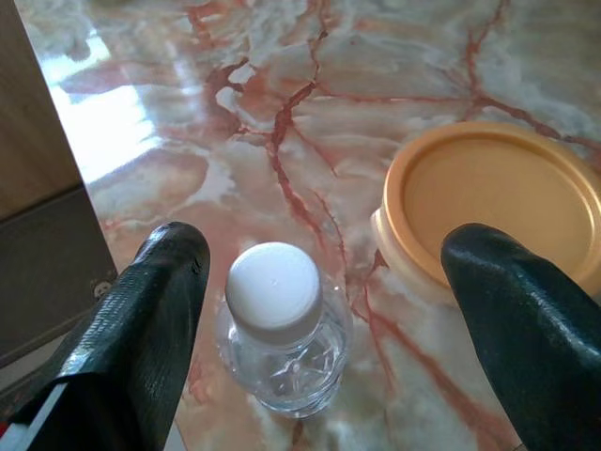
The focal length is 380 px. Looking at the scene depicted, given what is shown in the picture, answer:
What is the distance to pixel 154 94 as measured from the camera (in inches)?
14.04

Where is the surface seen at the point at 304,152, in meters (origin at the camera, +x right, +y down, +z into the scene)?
(0.000, -0.059, 0.311)

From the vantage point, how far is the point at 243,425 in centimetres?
20.9

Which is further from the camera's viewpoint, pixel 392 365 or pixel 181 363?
pixel 392 365

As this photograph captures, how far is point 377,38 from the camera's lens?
1.292ft

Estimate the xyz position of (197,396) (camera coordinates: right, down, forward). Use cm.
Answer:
(-6.1, 9.9, 21.8)

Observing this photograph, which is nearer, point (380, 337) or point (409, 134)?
point (380, 337)

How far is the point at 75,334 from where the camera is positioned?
60 millimetres

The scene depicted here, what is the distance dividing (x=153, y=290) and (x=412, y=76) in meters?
0.35

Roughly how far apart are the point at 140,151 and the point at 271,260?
0.26 metres

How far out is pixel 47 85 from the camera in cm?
37.2

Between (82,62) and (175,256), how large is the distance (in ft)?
1.33

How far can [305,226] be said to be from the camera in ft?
0.90

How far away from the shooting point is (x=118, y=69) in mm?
380

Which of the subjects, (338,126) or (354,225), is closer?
(354,225)

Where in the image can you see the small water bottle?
(282, 330)

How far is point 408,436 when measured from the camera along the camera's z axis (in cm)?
20.2

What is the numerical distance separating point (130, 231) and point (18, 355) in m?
0.95
